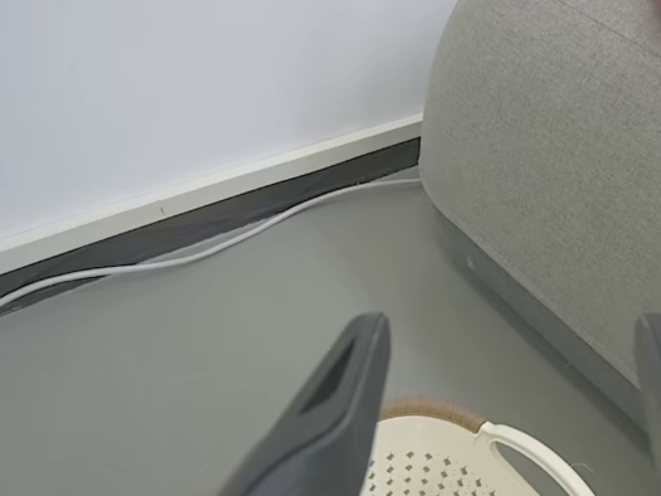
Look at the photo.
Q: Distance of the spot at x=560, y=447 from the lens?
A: 0.462 metres
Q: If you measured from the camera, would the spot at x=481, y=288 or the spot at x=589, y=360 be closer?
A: The spot at x=589, y=360
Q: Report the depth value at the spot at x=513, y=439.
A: 0.320 metres
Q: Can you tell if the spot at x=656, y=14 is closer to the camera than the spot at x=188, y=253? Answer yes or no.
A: Yes
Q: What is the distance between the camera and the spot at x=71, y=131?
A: 0.527 metres
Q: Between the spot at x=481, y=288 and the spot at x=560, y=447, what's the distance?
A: 0.183 metres
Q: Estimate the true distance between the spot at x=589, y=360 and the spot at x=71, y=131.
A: 0.432 metres
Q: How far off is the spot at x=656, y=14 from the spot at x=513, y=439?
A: 0.271 metres
